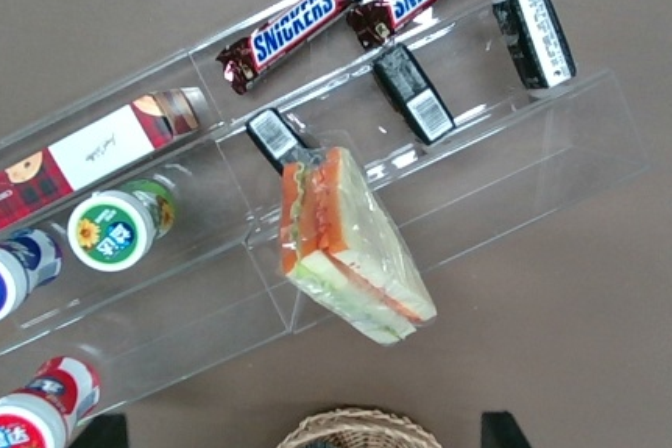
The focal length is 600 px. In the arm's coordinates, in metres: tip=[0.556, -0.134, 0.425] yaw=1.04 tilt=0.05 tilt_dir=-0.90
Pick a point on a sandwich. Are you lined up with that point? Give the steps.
Sandwich: pixel (350, 245)
Spot straight below the gripper: (336, 256)
Offset right in the picture ≈ 0.007 m
Offset up in the picture ≈ 0.005 m
Picture right, in the arm's axes = (cos(yaw), sin(yaw)) = (cos(1.04), sin(1.04)) = (0.506, 0.862)
Picture up, in the arm's axes = (-sin(yaw), cos(yaw)) = (-0.862, 0.506)
Move = offset right * picture right + offset up * picture up = 0.007 * (0.506, 0.862) + 0.005 * (-0.862, 0.506) = (-0.001, 0.009) m
New position = tip + move = (0.556, -0.134) + (-0.001, 0.009) = (0.555, -0.125) m
Distance to move = sqrt((-0.001)^2 + 0.009^2) = 0.009 m
Lined up (within 0.02 m)? 0.009 < 0.02, so yes
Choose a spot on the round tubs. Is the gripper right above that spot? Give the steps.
Round tubs: pixel (116, 227)
Spot straight below the gripper: (336, 256)
Offset right in the picture ≈ -0.155 m
Offset up in the picture ≈ 0.002 m
Picture right, in the arm's axes = (cos(yaw), sin(yaw)) = (cos(1.04), sin(1.04)) = (0.506, 0.862)
Picture up, in the arm's axes = (-sin(yaw), cos(yaw)) = (-0.862, 0.506)
Move = offset right * picture right + offset up * picture up = -0.155 * (0.506, 0.862) + 0.002 * (-0.862, 0.506) = (-0.080, -0.133) m
New position = tip + move = (0.556, -0.134) + (-0.080, -0.133) = (0.476, -0.267) m
Distance to move = sqrt((-0.080)^2 + (-0.133)^2) = 0.155 m
Lined up (within 0.02 m)? 0.155 >= 0.02, so no
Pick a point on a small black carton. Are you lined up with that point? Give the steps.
Small black carton: pixel (272, 133)
Spot straight below the gripper: (336, 256)
Offset right in the picture ≈ -0.049 m
Offset up in the picture ≈ 0.063 m
Picture right, in the arm's axes = (cos(yaw), sin(yaw)) = (cos(1.04), sin(1.04)) = (0.506, 0.862)
Picture up, in the arm's axes = (-sin(yaw), cos(yaw)) = (-0.862, 0.506)
Move = offset right * picture right + offset up * picture up = -0.049 * (0.506, 0.862) + 0.063 * (-0.862, 0.506) = (-0.079, -0.010) m
New position = tip + move = (0.556, -0.134) + (-0.079, -0.010) = (0.477, -0.144) m
Distance to move = sqrt((-0.079)^2 + (-0.010)^2) = 0.080 m
Lined up (within 0.02 m)? 0.080 >= 0.02, so no
